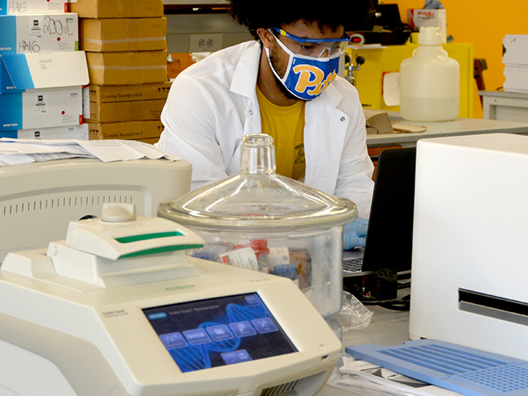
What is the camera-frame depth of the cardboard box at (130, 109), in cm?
384.0
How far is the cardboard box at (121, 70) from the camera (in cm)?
380.3
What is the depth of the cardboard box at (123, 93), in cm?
383.2
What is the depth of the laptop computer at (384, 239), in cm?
183.8
